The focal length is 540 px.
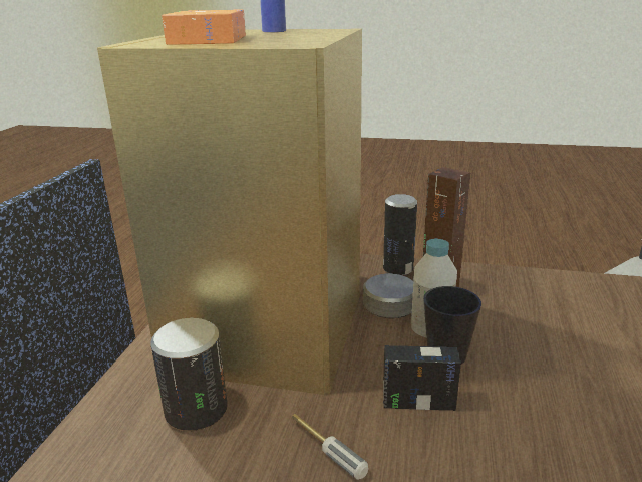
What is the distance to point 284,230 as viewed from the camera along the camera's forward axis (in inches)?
23.09

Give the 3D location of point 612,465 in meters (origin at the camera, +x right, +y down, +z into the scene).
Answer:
(0.304, 0.234, 0.566)

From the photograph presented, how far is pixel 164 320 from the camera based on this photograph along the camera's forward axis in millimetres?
679

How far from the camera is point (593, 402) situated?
65.1 centimetres

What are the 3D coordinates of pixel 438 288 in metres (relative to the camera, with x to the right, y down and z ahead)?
(0.159, 0.064, 0.731)

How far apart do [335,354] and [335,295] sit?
85 millimetres

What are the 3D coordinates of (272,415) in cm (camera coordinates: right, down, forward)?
(-5.8, 20.6, 64.2)

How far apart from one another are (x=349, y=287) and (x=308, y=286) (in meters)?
0.17

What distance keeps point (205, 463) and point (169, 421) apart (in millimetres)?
73

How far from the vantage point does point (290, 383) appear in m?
0.68

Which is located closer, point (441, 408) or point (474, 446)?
point (474, 446)

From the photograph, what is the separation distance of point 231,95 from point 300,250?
6.94 inches

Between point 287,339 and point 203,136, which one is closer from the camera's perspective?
point 203,136

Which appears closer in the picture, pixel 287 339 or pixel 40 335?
pixel 287 339

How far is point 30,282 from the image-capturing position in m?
0.91

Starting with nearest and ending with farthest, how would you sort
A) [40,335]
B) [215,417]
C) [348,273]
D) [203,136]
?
[203,136], [215,417], [348,273], [40,335]

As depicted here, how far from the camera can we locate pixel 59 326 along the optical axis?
3.258 ft

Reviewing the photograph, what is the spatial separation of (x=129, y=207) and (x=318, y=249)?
224 millimetres

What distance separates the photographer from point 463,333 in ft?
2.25

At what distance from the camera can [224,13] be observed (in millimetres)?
551

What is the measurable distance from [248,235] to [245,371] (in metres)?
0.19

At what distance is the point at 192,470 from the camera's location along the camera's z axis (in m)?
0.57

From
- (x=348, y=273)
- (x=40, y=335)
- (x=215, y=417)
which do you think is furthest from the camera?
(x=40, y=335)
